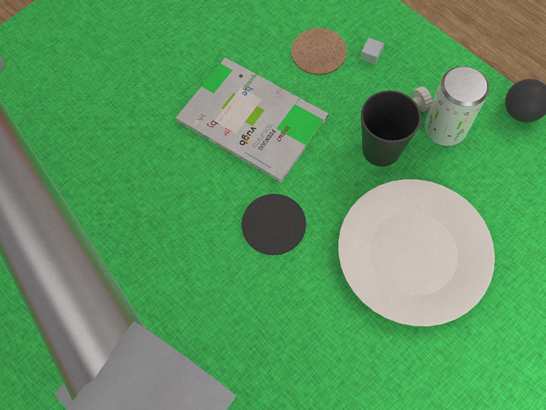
the coaster at (273, 224) z distance from camera:
90.2 cm
lens-to-pixel (54, 405) distance:
81.5 cm
direct distance the block at (372, 51)–the plate at (416, 252):
34.3 cm
distance from camera to the plate at (416, 252):
87.9 cm
front-most of pixel (162, 333), the block at (372, 51):
pixel (162, 333)
the book at (253, 118) depth (from camera):
96.5 cm
real distance pixel (54, 405) to the coaster at (273, 224):
39.0 cm
the book at (253, 118) ↔ pixel (369, 284) distance:
31.8 cm
